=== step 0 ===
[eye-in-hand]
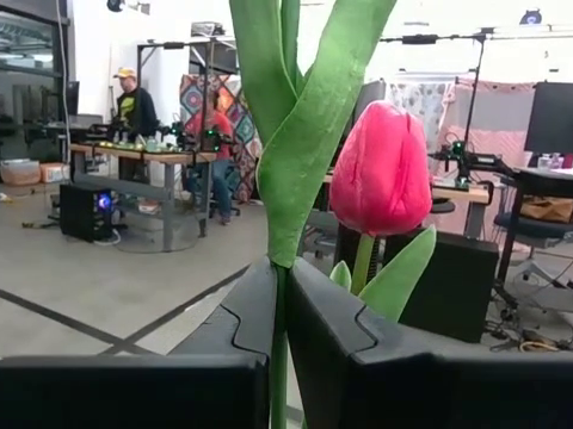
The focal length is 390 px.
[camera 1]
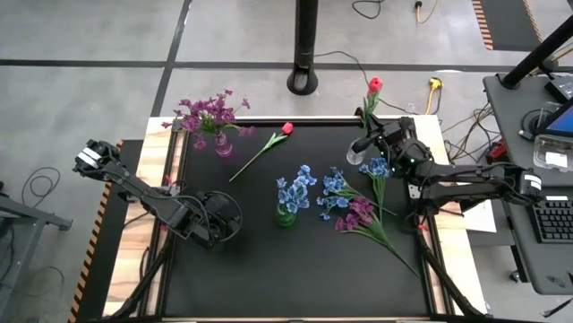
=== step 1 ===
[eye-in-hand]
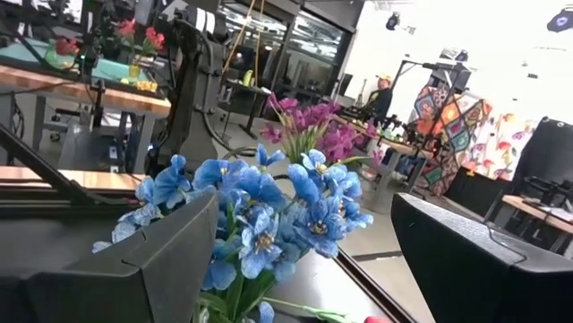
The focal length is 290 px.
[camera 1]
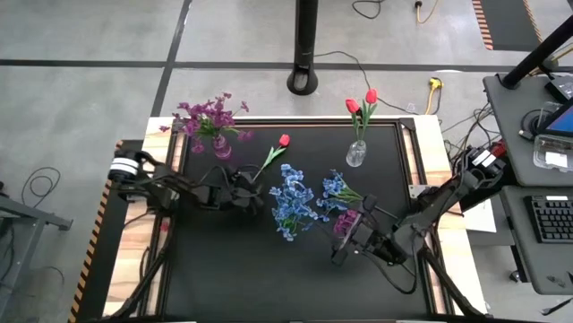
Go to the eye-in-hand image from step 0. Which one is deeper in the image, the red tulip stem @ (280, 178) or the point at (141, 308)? point at (141, 308)
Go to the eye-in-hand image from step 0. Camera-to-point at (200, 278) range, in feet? 9.3
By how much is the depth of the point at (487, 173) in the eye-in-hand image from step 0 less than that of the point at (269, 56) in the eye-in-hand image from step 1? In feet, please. 8.2
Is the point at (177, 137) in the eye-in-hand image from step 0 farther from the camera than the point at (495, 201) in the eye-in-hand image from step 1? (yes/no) No
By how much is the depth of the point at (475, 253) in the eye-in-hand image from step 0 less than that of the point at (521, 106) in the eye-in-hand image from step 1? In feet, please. 5.9
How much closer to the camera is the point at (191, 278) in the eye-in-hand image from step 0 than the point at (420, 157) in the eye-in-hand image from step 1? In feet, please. 2.4
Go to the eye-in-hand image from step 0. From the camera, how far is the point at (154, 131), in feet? 12.7
